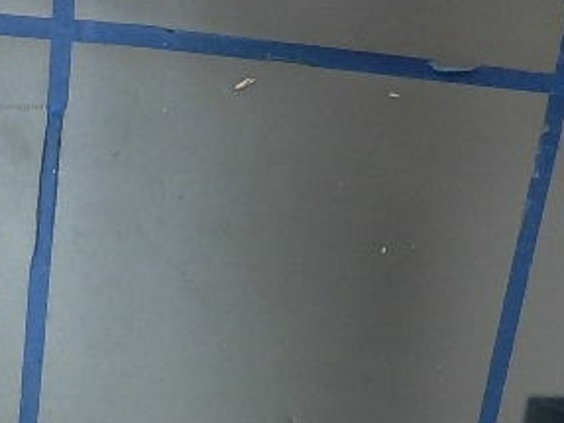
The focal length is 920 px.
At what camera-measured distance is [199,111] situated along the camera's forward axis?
1.436ft

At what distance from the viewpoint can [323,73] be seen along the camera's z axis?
1.443 ft

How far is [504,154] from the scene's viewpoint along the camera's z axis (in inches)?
18.16

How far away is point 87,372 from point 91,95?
0.144 meters

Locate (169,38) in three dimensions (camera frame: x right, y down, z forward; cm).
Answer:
(-5.2, -8.1, 42.7)

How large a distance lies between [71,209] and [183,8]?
11.1 centimetres

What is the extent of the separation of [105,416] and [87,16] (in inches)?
8.09

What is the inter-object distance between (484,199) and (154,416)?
0.201 metres

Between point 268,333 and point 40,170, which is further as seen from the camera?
point 268,333

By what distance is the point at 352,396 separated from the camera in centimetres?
48.9

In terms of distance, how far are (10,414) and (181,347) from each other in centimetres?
9.7

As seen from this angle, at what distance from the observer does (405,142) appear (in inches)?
17.87

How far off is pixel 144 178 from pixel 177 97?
1.69 inches

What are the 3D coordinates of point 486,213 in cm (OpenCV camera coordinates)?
(10.0, 0.1, 46.9)

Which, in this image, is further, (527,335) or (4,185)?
(527,335)

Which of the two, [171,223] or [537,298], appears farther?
[537,298]

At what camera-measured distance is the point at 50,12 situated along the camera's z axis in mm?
417

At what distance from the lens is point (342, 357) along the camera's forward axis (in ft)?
1.582

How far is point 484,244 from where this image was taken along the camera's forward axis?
0.473 m

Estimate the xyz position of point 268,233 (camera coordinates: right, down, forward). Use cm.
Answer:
(-0.7, 1.1, 45.9)

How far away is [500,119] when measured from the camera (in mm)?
456
